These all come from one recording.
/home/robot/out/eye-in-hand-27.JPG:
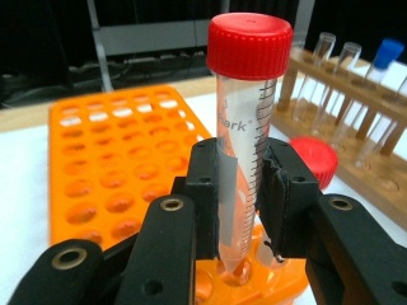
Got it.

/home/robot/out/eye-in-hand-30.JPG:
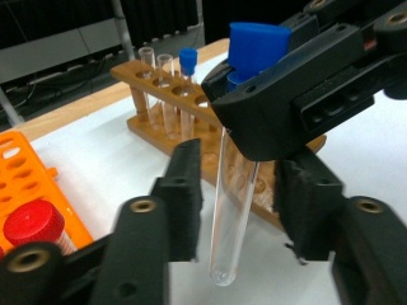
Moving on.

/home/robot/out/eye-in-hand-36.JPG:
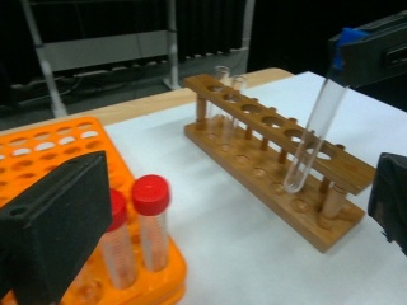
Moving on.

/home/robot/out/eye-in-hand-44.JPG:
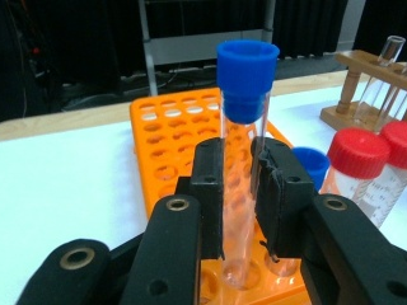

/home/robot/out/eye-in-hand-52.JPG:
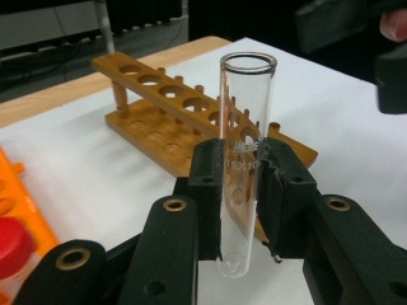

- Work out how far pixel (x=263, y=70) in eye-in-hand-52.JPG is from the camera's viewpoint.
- 61 mm.
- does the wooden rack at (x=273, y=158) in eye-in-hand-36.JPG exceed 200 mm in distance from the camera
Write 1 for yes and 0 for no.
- 1
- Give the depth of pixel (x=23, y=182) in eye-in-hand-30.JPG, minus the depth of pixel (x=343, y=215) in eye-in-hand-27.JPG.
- 176 mm.
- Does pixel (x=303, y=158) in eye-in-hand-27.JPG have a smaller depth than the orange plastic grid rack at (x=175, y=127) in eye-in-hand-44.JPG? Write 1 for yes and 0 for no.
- 1
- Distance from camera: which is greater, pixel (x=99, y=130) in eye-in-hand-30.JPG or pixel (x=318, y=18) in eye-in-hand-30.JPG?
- Pixel (x=99, y=130) in eye-in-hand-30.JPG.
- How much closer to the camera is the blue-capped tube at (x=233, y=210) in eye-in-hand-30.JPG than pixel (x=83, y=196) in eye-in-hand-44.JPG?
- 155 mm.
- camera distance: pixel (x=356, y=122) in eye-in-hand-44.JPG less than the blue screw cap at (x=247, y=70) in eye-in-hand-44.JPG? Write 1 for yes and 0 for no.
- 0
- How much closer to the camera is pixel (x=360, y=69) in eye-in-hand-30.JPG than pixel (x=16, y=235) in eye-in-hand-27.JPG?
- 140 mm.
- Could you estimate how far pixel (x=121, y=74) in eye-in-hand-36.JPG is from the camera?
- 2159 mm.
